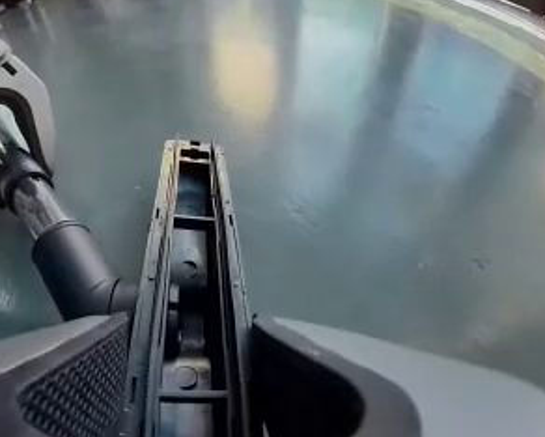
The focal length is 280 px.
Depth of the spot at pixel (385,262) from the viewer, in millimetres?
It's about 201 millimetres away.
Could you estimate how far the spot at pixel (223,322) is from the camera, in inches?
It's about 4.6 inches away.
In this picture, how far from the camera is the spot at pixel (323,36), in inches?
I'd estimate 18.2 inches.
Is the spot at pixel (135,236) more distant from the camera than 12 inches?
No
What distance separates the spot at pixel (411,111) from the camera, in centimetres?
The camera is 32.1 centimetres from the spot at pixel (411,111).
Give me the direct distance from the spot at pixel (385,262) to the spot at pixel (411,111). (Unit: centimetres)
I get 21.3 centimetres.
